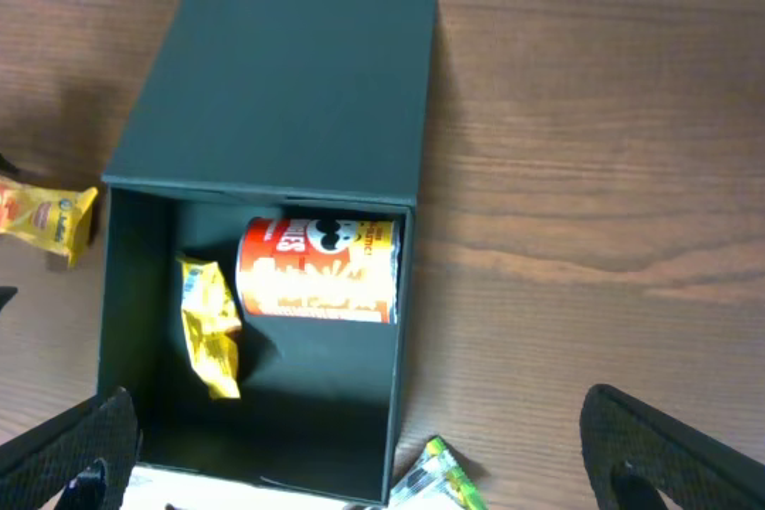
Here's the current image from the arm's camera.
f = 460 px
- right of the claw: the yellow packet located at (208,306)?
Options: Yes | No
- No
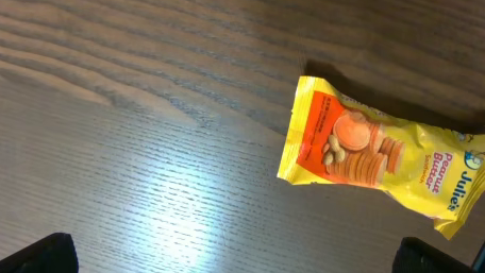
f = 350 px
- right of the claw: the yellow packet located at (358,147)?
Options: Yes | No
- Yes
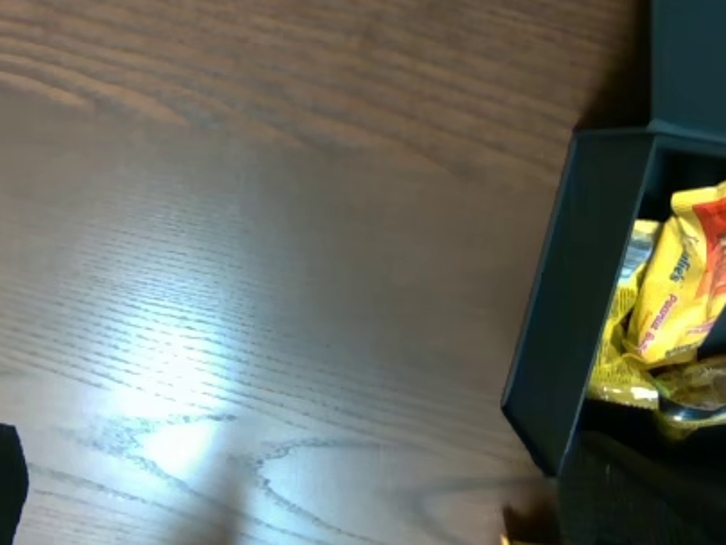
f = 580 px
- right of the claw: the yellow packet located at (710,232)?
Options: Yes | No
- Yes
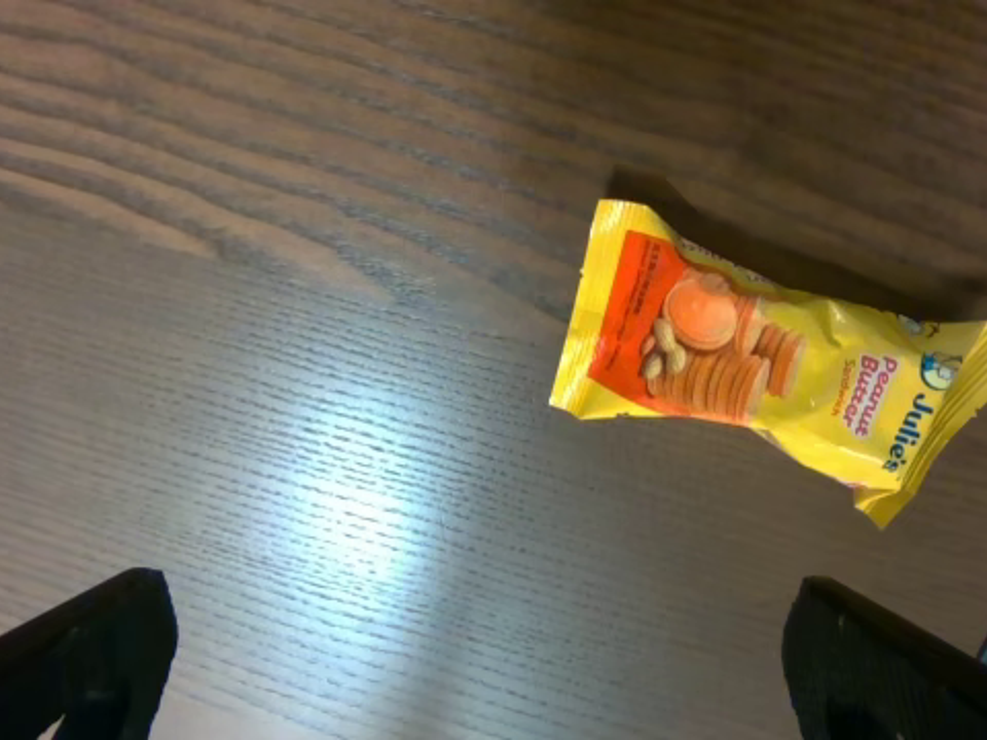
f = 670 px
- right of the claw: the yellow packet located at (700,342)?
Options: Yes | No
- Yes
